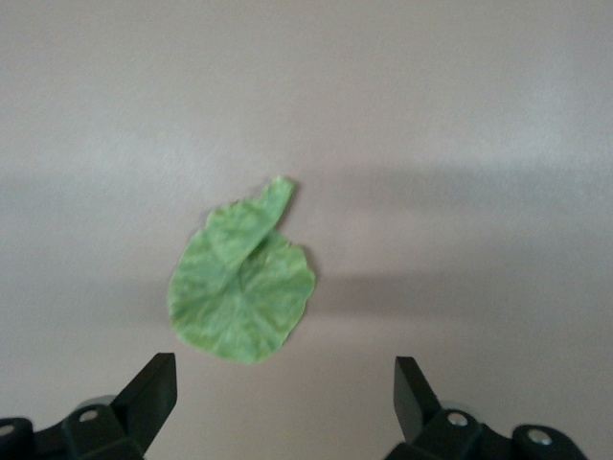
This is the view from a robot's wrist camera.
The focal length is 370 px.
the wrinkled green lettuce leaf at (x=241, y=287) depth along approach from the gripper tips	13 cm
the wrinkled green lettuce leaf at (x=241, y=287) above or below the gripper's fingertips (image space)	above
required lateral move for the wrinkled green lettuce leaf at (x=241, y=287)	left
